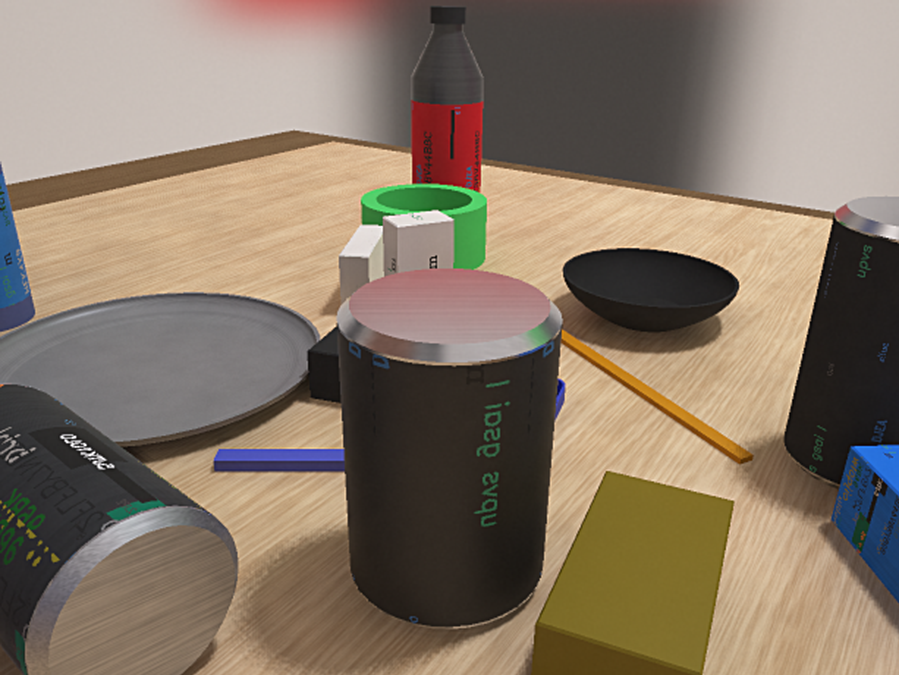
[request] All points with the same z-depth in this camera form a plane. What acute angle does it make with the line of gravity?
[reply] 24°
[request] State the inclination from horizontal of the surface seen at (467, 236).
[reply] 90°
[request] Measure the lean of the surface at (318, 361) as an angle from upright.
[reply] 1°
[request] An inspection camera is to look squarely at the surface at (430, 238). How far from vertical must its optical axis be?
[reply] 90°
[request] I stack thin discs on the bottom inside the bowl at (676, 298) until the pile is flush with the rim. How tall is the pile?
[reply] 2.7 centimeters
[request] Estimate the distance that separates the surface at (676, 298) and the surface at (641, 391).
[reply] 14.4 centimeters
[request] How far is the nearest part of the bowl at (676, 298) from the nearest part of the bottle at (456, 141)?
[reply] 17.2 centimeters
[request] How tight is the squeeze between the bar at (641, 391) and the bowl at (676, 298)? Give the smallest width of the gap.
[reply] 2.2 centimeters
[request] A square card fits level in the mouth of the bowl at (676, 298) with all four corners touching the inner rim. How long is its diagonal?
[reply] 11.1 centimeters
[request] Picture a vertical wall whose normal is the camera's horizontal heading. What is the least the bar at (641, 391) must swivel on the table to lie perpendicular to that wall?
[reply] 27°
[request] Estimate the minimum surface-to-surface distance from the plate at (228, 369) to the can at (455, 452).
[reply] 9.9 centimeters
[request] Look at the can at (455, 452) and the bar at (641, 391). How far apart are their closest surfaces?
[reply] 11.9 centimeters
